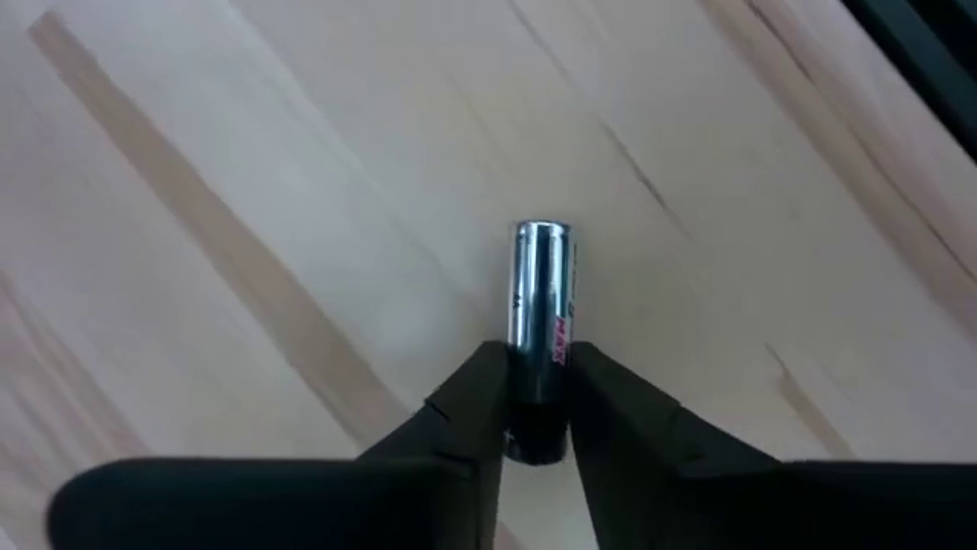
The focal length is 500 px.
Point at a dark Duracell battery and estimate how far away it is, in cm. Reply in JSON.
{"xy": [544, 249], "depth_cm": 9.4}
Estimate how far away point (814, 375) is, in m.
0.099
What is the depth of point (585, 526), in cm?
10.7
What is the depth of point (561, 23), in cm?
9.8
